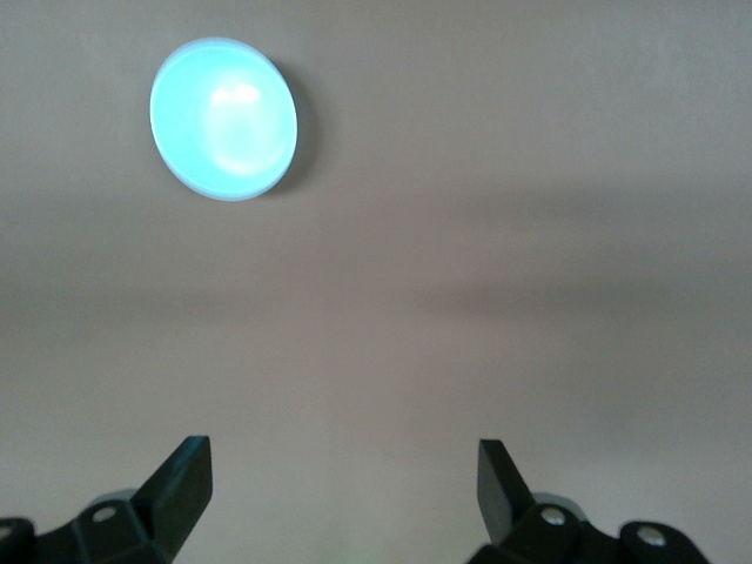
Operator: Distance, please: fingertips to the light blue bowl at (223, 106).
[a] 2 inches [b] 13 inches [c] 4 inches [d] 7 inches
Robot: [b] 13 inches
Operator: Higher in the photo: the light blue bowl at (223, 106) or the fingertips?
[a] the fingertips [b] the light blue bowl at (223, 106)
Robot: [b] the light blue bowl at (223, 106)
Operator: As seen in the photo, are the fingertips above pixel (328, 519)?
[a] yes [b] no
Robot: [a] yes
